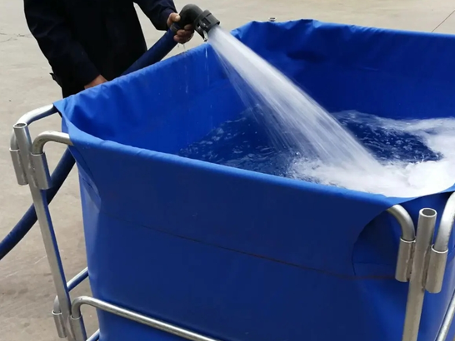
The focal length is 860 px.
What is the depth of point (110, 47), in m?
3.588
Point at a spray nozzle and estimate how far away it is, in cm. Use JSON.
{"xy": [196, 20], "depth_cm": 334.3}
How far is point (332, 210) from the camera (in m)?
2.204
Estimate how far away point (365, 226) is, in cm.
220.5
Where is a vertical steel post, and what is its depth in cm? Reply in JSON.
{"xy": [51, 252], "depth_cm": 275.1}
